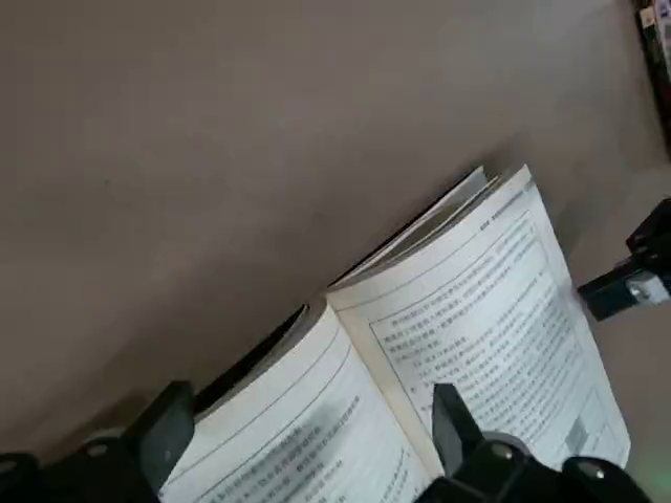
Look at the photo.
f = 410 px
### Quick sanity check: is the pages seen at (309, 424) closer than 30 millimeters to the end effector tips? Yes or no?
yes

